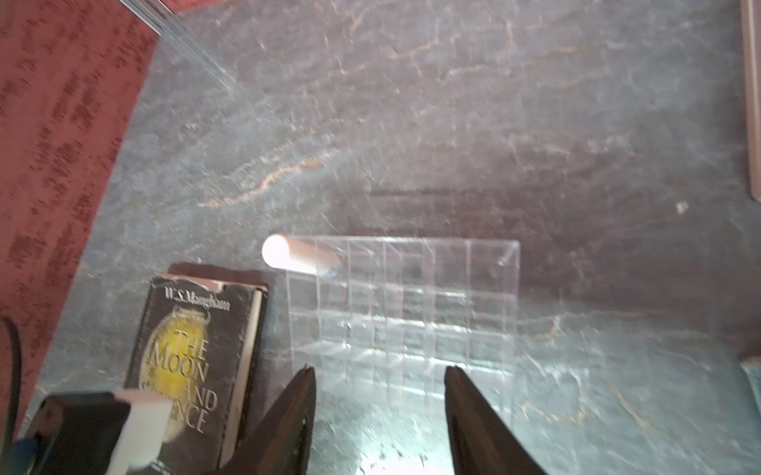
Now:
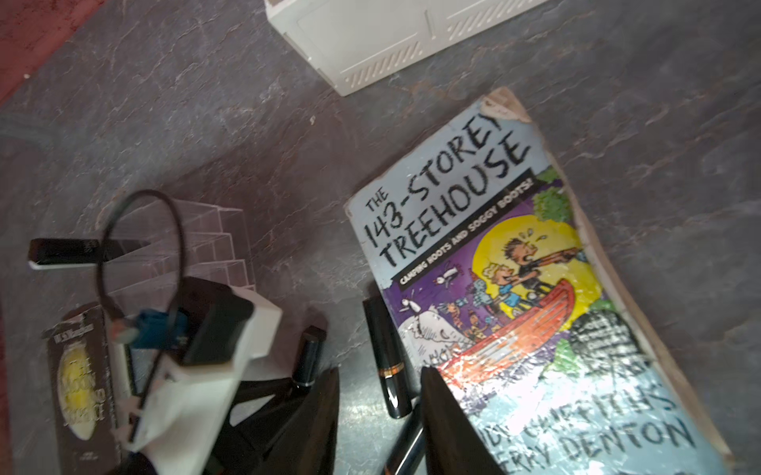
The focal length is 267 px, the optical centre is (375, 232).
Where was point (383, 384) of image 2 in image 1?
out of view
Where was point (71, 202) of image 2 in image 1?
[238, 143]
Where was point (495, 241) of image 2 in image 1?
out of view
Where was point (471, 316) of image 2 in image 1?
out of view
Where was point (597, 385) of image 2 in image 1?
out of view
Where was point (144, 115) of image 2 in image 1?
[383, 93]
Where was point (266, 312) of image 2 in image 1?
moved
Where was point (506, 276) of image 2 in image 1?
out of view
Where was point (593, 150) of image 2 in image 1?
out of view
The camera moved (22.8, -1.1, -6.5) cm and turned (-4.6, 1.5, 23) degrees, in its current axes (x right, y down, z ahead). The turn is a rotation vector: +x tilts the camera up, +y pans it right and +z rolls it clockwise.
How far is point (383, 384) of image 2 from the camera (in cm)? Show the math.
Match in image 1: out of view, so can't triangulate
Depth by eye ≈ 19.3 cm
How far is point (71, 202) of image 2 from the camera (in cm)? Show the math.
Match in image 1: (238, 143)
Lens distortion: small
Without the rotation = (238, 143) rotated by (4.6, -1.5, -23) degrees = (197, 183)
Shift in x = 197 − 71 = 126 px
Pixels from centre = 197 − 375 = -178 px
Depth = (focal length × move right − pixels from centre × move ahead) ÷ shift = (267 × 22.8 − (-178) × (-6.5)) ÷ 126 = (6087.6 − 1157) ÷ 126 = 4930.6 ÷ 126 = 39.1 cm
